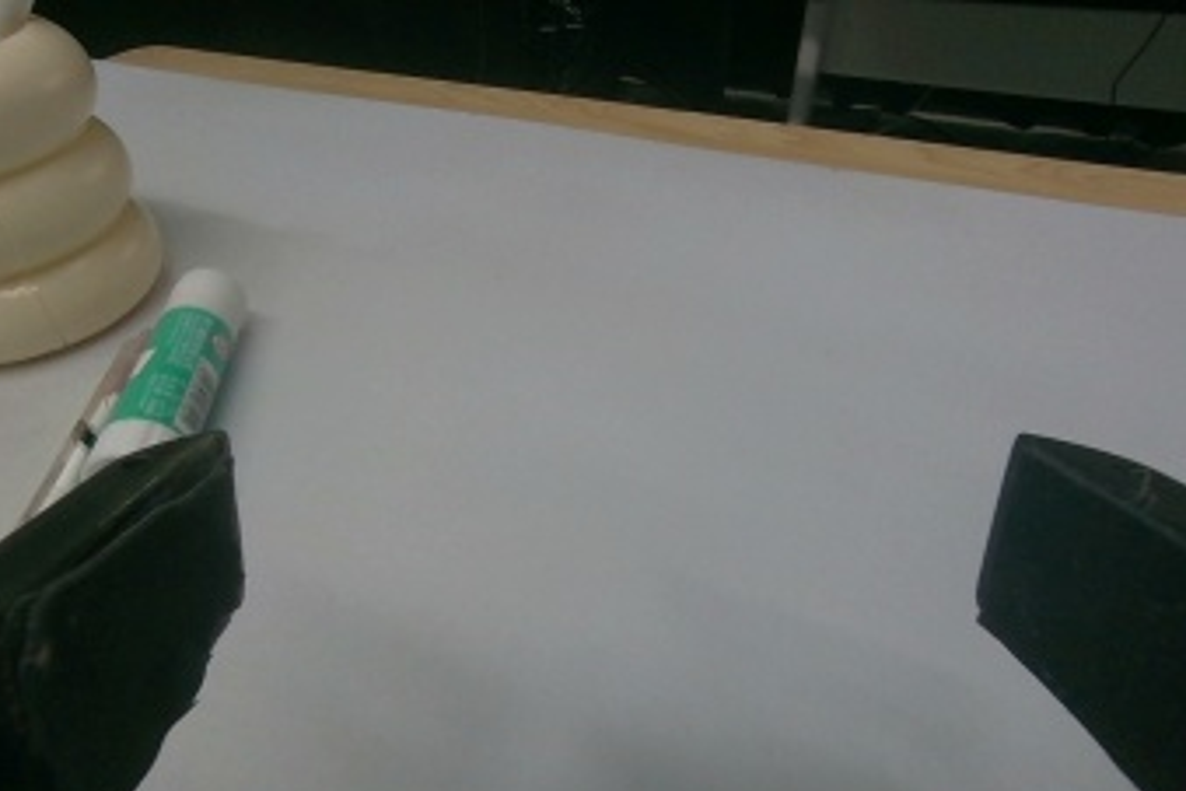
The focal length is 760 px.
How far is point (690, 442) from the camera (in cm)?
22.9
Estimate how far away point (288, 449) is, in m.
0.236
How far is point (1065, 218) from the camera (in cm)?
31.5
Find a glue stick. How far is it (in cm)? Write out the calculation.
Location: (162, 407)
Opposite edges: (137, 366), (212, 405)
Size in the image = sqrt((212 - 137)**2 + (405 - 366)**2) = 85 px
Real size ~ 2.4 cm
Distance from the camera = focal length * real size / size in the image = 760 * 2.4 / 85 = 21.5 cm
